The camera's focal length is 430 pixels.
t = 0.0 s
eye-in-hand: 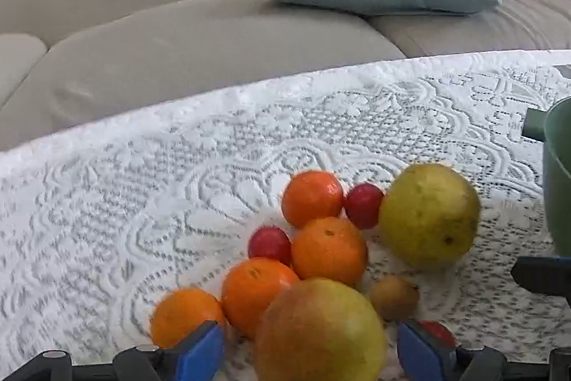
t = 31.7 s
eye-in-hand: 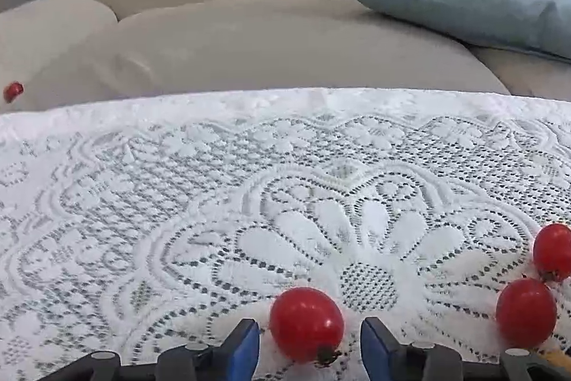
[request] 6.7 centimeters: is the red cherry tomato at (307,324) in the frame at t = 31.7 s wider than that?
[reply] no
